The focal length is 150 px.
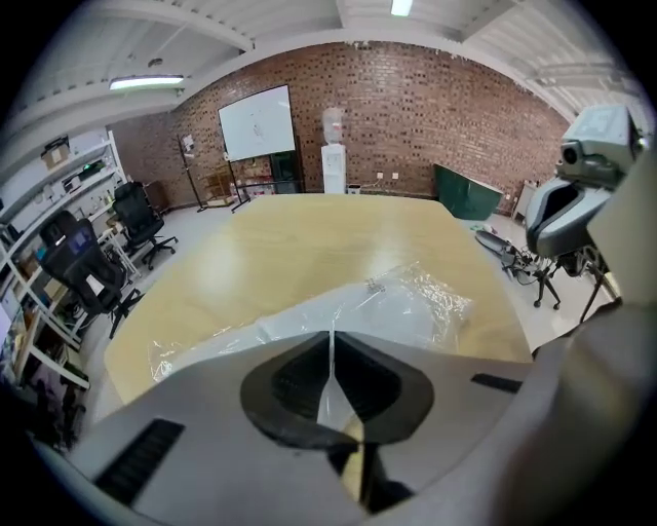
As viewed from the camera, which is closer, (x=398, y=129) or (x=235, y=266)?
(x=235, y=266)

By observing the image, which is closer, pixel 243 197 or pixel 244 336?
pixel 244 336

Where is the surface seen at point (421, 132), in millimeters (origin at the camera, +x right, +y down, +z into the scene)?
(1358, -1874, 1740)

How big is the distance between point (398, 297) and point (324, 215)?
0.260 m

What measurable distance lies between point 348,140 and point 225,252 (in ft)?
8.411

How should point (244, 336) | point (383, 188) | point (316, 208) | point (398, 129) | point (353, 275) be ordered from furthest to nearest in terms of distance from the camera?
point (383, 188) → point (398, 129) → point (316, 208) → point (353, 275) → point (244, 336)

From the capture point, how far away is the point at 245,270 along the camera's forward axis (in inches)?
8.90

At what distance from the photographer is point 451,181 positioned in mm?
1714

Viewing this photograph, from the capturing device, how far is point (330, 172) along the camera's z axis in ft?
7.030

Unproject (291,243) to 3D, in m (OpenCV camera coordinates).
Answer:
(-0.071, -0.025, 0.276)

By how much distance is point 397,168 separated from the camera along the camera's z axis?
7.183 ft

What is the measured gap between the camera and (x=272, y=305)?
178mm

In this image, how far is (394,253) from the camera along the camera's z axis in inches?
9.50

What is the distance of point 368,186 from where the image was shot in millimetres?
2464

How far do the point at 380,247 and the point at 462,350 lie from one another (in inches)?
7.42

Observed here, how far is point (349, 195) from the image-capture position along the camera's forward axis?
455 mm

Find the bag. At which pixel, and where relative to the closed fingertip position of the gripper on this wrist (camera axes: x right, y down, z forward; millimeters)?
(411, 303), offset (80, -3, 45)

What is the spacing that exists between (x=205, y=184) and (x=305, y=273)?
4.151 m
